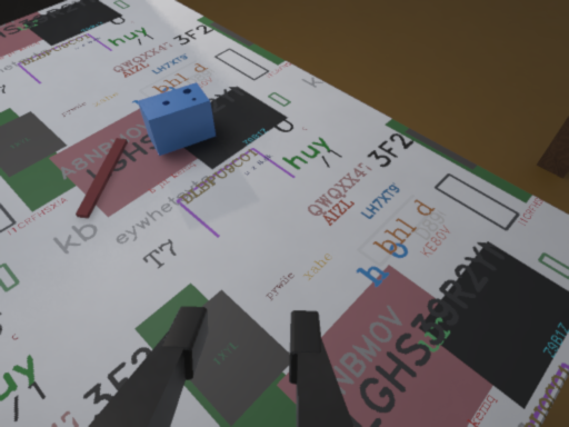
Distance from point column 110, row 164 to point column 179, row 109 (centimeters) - 10 centimetres
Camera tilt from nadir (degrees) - 38°
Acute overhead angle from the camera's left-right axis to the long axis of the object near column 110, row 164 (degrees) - 83°
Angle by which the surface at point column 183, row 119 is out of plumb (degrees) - 0°
